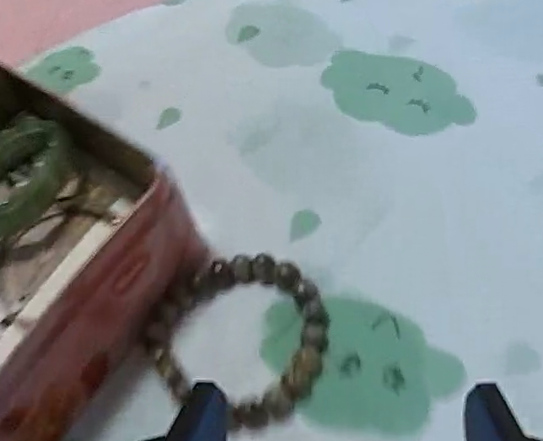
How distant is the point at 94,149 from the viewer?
20.4 cm

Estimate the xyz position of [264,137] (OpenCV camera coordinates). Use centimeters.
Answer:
(-0.3, -3.4, 21.1)

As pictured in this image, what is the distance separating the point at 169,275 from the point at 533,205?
12.9 cm

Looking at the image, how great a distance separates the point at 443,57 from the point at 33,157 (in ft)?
0.65

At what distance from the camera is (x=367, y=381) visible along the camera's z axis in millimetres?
148

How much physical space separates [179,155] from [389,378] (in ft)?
0.42

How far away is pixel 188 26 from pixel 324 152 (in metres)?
0.12

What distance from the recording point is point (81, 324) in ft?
0.48

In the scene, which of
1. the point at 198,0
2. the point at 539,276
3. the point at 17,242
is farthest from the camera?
the point at 198,0

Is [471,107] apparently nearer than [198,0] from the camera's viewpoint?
Yes

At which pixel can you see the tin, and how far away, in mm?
(85,363), 155 mm

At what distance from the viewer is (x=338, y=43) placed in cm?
23.2

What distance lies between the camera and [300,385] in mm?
151

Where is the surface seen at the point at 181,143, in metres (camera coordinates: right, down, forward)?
(-0.039, -0.033, 0.220)

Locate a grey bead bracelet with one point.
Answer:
(245, 338)

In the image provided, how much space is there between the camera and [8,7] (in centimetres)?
72.3

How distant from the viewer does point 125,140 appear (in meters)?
0.17

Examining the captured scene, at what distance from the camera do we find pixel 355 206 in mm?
183

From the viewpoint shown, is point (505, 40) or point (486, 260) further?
point (505, 40)
